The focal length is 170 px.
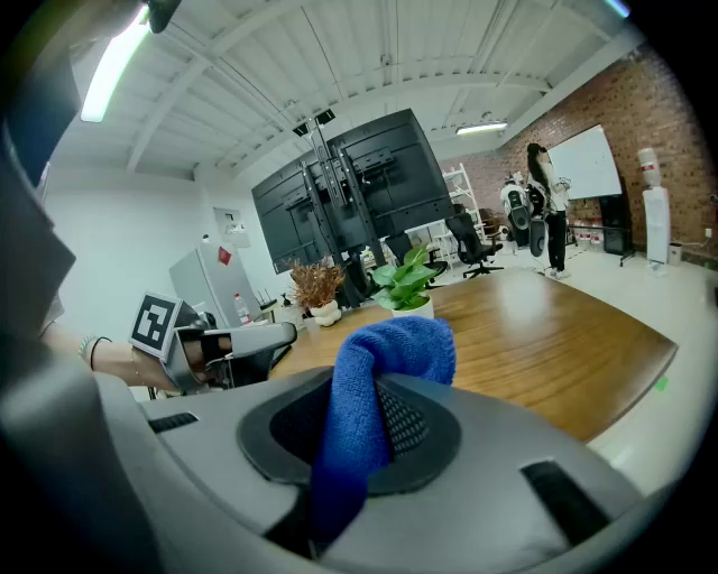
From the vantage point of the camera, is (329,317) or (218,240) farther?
(218,240)

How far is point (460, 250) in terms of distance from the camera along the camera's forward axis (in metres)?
2.04

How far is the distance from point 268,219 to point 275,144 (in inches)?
65.68

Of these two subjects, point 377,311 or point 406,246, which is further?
point 406,246

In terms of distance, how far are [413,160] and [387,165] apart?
15.0 cm

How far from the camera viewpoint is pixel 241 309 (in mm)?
905

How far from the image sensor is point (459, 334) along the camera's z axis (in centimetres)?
32.9

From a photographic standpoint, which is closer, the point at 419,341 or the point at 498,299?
the point at 419,341

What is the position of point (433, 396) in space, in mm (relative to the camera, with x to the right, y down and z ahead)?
(36, 52, 68)

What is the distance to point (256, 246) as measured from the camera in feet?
7.48

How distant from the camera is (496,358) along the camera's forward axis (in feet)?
0.74

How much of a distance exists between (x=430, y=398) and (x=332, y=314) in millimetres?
584

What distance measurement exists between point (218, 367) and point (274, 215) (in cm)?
109.7

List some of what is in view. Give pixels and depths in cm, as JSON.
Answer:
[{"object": "blue terry cloth", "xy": [393, 342], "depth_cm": 10.3}]

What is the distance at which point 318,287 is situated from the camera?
0.59 m

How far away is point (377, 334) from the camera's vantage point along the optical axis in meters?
0.10

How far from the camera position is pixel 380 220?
2.785 ft

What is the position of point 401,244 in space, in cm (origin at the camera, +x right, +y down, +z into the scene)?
(58.0, -55.6, 214.5)
